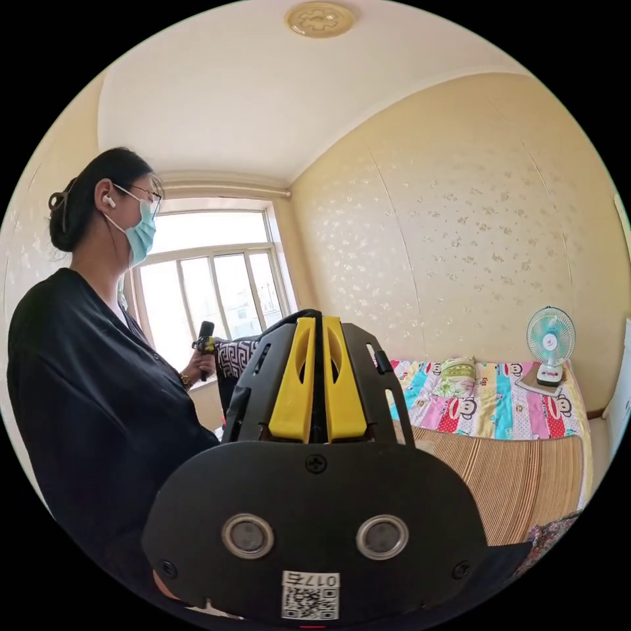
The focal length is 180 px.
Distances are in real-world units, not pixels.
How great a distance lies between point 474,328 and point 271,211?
107.74 inches

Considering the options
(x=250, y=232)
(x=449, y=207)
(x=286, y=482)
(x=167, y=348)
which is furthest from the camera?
(x=250, y=232)

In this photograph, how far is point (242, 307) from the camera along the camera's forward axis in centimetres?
223.6

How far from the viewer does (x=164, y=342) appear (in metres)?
1.622

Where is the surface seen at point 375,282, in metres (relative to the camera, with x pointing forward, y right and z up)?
(1.834, 0.650, 0.419)

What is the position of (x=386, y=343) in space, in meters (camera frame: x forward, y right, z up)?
(1.924, 0.807, -0.227)

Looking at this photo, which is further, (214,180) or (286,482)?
(214,180)

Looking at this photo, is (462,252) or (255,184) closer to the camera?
(462,252)

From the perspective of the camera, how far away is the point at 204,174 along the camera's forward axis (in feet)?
5.090

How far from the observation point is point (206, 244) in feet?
6.501

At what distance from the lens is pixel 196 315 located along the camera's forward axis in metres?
1.871

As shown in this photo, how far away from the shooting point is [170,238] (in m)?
1.705

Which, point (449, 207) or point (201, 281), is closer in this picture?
point (449, 207)

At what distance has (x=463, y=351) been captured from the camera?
4.354 ft

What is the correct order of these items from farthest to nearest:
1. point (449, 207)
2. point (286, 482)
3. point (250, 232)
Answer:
point (250, 232) > point (449, 207) > point (286, 482)

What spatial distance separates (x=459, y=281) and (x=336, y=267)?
1.349 metres

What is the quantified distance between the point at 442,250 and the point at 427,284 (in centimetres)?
33.3

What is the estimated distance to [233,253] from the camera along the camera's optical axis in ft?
7.153

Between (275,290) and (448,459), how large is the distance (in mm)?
2518

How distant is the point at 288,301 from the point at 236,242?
1072 millimetres

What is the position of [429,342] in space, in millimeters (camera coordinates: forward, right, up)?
(1566, 1117, -187)

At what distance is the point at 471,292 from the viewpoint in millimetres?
1182

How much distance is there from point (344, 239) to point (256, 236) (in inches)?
49.81
